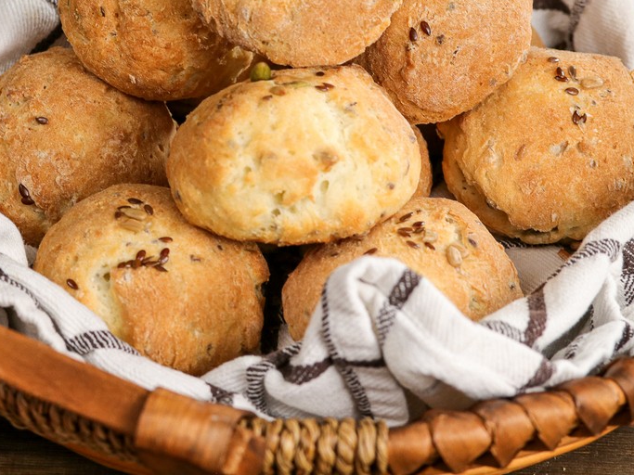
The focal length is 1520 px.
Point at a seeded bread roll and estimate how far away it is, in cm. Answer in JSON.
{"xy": [294, 157], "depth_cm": 41.4}
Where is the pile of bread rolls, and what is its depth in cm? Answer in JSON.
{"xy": [293, 112], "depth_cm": 41.8}
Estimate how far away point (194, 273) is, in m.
0.432
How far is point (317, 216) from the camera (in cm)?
41.9
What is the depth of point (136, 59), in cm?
46.6
